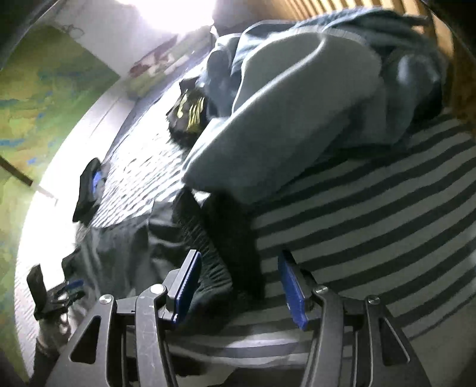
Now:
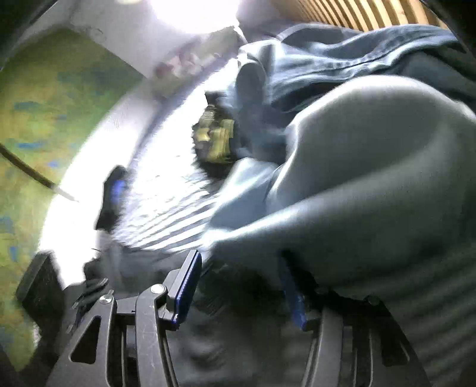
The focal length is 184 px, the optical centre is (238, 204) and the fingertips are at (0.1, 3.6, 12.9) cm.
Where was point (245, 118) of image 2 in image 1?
[213, 90]
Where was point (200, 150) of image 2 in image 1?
[173, 127]
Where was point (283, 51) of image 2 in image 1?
[245, 39]
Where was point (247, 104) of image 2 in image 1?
[215, 79]
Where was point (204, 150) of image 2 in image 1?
[178, 125]
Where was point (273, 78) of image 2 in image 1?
[236, 57]
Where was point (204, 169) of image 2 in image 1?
[177, 143]
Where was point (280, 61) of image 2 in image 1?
[242, 47]
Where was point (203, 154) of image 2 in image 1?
[177, 128]
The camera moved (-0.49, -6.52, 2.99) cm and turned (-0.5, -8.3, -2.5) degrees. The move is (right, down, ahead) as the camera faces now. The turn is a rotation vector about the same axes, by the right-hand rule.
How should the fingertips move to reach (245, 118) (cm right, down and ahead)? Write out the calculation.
Match in image 1: (213, 90)
Lens distortion: too large to triangulate
Estimated depth ~ 17.2 cm
Right of the camera ~ 0.7 cm
Down from the camera ~ -8.7 cm
From the fingertips = (right, down, depth) - fingertips = (0.7, -8.7, 17.2) - (0.1, 3.6, 12.9) = (0.6, -12.3, 4.3) cm
Between the fingers? no
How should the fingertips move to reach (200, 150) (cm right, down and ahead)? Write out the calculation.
Match in image 1: (173, 127)
Lens distortion: too large to triangulate
Estimated depth ~ 28.6 cm
Right of the camera ~ -6.3 cm
Down from the camera ~ -8.8 cm
From the fingertips = (right, down, depth) - fingertips = (-6.3, -8.8, 28.6) - (0.1, 3.6, 12.9) = (-6.4, -12.4, 15.7) cm
Between the fingers? no
